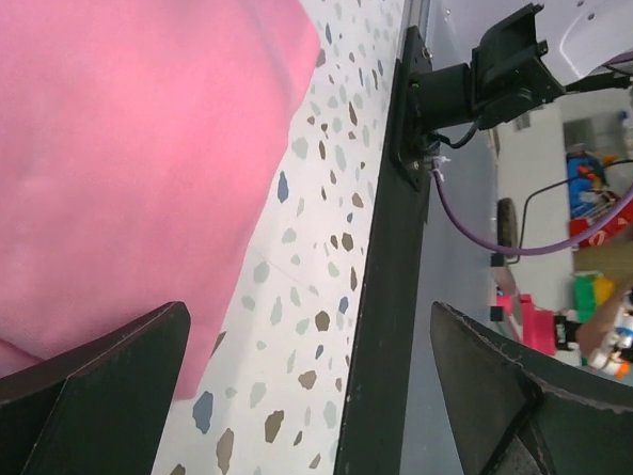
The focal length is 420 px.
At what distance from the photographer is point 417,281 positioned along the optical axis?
44.4cm

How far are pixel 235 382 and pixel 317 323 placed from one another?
0.082 m

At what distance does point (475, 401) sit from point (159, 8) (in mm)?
175

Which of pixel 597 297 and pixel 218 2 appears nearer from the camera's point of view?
pixel 218 2

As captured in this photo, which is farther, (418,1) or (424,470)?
(418,1)

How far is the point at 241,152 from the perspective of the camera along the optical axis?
0.619 feet

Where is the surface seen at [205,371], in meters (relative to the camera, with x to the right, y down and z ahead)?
(-0.053, 0.064, 0.198)

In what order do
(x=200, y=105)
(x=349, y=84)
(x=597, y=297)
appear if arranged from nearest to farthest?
(x=200, y=105), (x=349, y=84), (x=597, y=297)

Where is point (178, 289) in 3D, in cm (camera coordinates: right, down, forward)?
(-5.2, 2.0, 16.0)

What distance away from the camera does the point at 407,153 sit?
430mm

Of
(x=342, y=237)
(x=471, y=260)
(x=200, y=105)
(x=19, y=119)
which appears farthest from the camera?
(x=471, y=260)

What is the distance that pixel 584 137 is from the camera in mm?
2898

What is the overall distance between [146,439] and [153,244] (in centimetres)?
6.5

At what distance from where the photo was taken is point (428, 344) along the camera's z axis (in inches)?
18.26

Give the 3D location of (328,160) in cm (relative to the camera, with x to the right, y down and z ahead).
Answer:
(0.9, -5.8, 31.3)

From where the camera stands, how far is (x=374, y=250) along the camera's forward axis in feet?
1.196

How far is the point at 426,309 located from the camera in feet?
1.522

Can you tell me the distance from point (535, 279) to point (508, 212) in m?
0.453

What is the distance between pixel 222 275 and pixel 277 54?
0.124m

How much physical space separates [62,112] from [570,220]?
2.997 metres

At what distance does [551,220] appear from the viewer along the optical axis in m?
2.590

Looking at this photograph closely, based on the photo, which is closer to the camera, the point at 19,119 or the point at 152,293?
the point at 19,119

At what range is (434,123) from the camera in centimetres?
44.4
